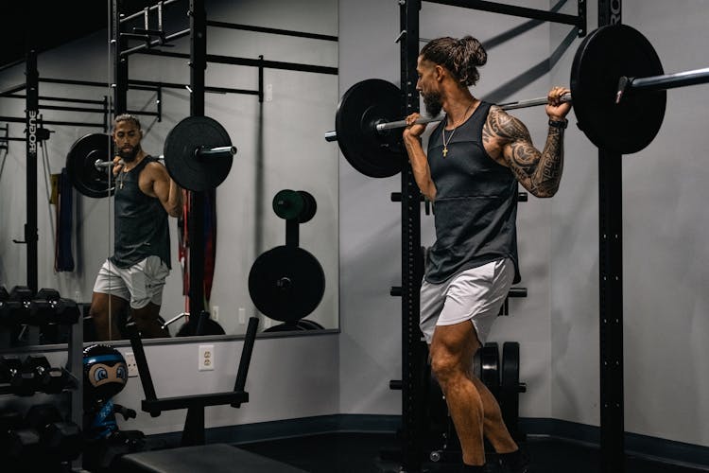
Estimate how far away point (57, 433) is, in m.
3.314
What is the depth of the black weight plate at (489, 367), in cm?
388.9
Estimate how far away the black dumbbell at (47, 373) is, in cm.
341.6
